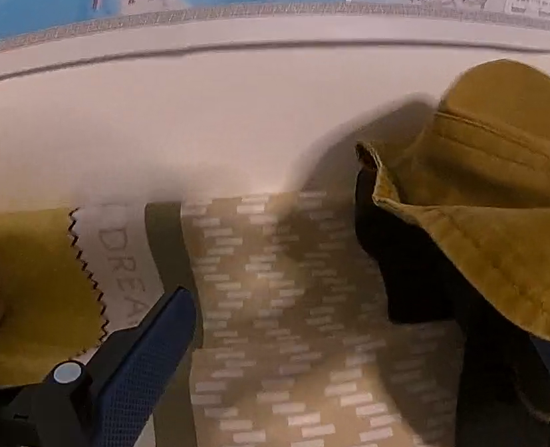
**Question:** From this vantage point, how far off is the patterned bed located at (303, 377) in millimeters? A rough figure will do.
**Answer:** 200 mm

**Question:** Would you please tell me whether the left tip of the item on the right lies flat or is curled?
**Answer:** Its left tip is curled upward.

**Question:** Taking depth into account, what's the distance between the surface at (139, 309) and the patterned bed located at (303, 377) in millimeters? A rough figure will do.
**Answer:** 128 mm

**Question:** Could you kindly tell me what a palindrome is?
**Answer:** A palindrome is a word or phrase that reads the same forwards and backwards, such as "level".

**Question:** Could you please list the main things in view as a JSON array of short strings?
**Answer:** ["mustard-coloured hat", "patterned fabric", "pale plain surface", "dark gripper finger", "black object under the hat"]

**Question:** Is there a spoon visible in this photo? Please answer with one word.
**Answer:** No

